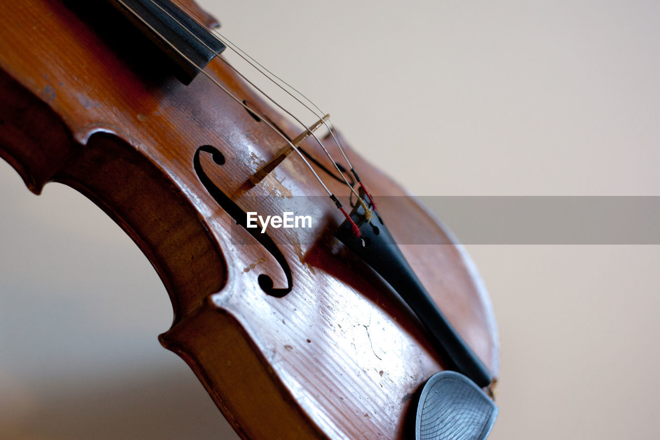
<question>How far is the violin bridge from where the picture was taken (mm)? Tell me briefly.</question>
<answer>273 mm, roughly.</answer>
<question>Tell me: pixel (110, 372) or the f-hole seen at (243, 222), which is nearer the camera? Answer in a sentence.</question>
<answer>The f-hole seen at (243, 222) is nearer the lens.</answer>
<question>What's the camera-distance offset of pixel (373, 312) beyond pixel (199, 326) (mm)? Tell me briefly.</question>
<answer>38 mm behind.</answer>
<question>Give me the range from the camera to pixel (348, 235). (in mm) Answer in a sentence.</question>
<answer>Its depth is about 272 mm.</answer>
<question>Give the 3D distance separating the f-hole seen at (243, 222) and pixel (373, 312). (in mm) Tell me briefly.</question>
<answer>About 60 mm.</answer>
